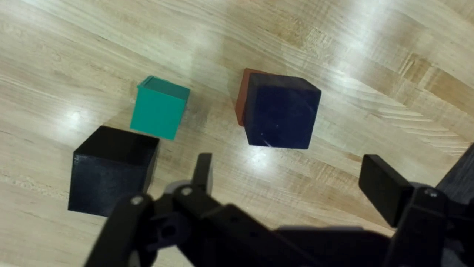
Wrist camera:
For a two-finger grasp, how wide is the green block near (162, 96)?
4.3 centimeters
depth of the orange block near (241, 95)
28.6 centimeters
What is the direct line distance between the dark block near (114, 158) and the green block near (162, 96)?
7.3 centimeters
